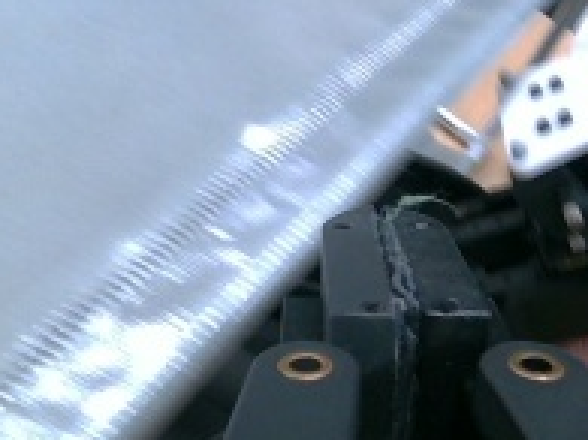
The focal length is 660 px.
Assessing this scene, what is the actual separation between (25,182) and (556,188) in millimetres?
164

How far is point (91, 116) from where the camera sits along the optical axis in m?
0.171

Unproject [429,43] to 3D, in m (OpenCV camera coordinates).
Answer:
(0.040, -0.052, 0.195)

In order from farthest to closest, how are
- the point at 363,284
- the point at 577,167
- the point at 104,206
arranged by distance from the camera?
the point at 577,167
the point at 104,206
the point at 363,284

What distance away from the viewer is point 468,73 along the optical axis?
0.188 m

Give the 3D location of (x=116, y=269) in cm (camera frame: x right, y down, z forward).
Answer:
(-4.0, 1.1, 15.0)

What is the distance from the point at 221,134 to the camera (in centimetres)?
17.2

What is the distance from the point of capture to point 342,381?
0.071 m

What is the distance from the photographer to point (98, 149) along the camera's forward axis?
0.166 metres

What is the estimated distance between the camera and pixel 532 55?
0.512 meters

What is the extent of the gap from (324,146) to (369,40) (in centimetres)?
4.6

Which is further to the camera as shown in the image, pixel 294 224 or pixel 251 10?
pixel 251 10

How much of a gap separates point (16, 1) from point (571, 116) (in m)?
0.174

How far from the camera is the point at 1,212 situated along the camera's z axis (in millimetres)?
153

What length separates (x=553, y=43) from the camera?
0.525 meters

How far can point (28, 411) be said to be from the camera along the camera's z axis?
0.130 m

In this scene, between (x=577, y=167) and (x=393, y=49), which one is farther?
(x=577, y=167)

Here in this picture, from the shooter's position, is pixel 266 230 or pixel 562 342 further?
pixel 562 342

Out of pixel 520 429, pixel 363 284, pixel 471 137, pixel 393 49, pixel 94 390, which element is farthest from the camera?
pixel 471 137

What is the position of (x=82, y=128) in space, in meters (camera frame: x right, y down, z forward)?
(-0.053, -0.023, 0.169)

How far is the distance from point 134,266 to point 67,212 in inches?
0.86

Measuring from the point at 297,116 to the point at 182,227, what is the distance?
0.147ft

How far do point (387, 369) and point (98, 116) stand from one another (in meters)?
0.118
